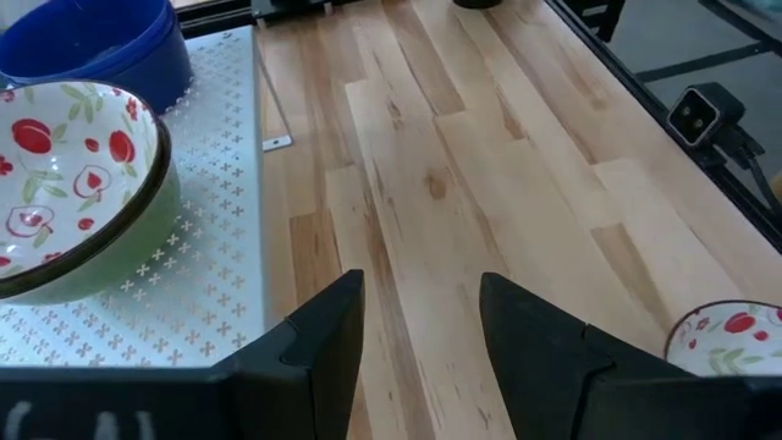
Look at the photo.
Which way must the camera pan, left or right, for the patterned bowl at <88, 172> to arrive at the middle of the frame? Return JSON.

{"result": "left"}

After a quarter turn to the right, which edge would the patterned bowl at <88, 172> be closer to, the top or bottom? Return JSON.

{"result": "top"}

